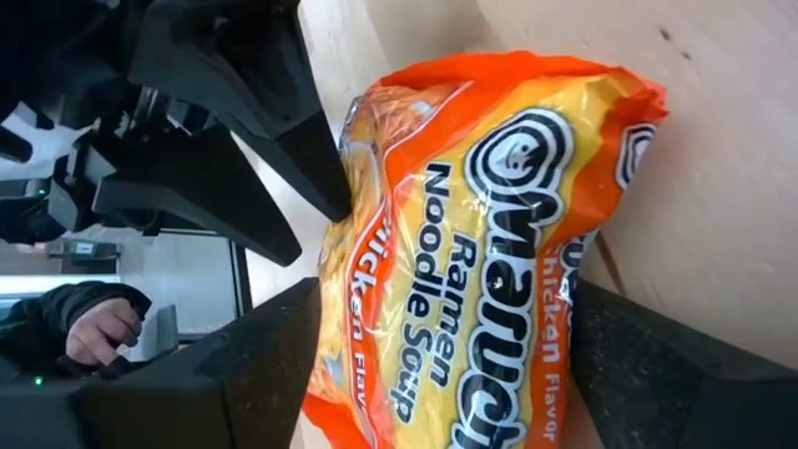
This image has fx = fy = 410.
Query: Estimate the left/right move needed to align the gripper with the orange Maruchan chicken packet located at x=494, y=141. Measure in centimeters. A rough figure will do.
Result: right 1
